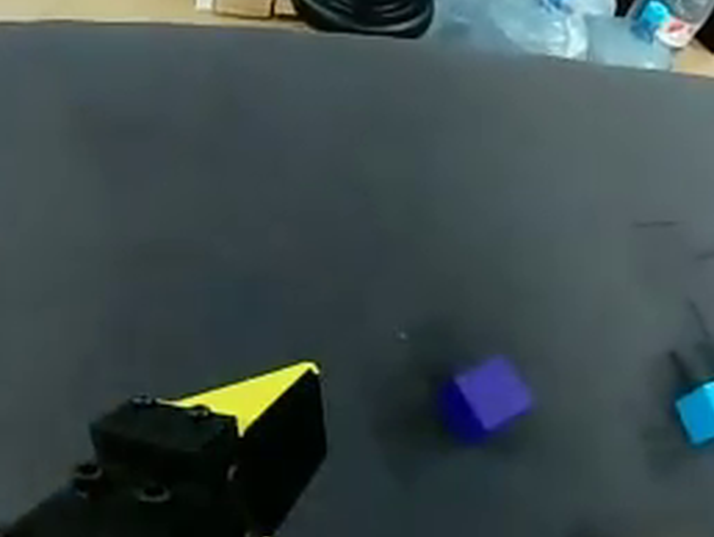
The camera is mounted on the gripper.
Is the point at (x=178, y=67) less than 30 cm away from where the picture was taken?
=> no
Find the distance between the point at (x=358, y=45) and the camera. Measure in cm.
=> approximately 42.3 cm
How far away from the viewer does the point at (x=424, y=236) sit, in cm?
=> approximately 34.5 cm
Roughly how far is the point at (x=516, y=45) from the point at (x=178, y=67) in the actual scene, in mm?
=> approximately 1007 mm
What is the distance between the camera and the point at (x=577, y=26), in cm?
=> approximately 119.1 cm
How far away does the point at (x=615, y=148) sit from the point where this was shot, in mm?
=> approximately 421 mm
